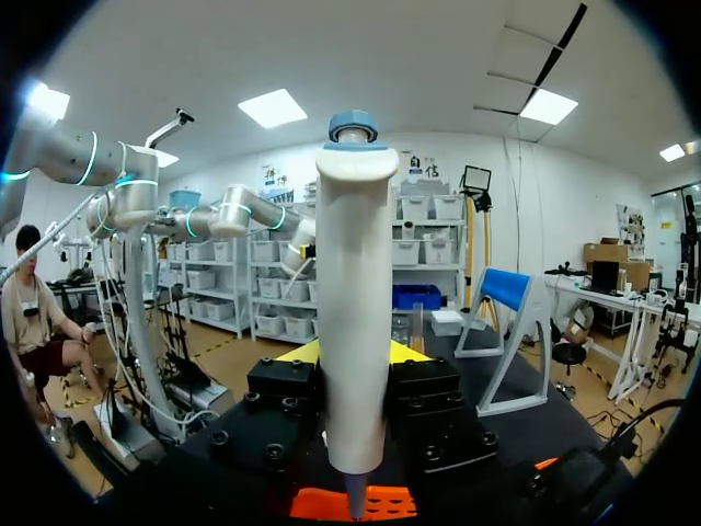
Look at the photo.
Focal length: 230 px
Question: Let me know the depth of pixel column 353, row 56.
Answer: 1.36 metres.

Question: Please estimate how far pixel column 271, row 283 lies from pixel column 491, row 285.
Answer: 2.40 metres.

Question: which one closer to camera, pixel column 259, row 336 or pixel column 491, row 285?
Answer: Pixel column 491, row 285.

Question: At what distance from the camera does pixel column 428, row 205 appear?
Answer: 2.16 metres.

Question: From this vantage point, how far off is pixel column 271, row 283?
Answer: 2.51 metres.

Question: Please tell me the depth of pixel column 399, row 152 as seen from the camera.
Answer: 2.65 metres.

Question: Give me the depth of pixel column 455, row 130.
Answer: 2.47 metres.

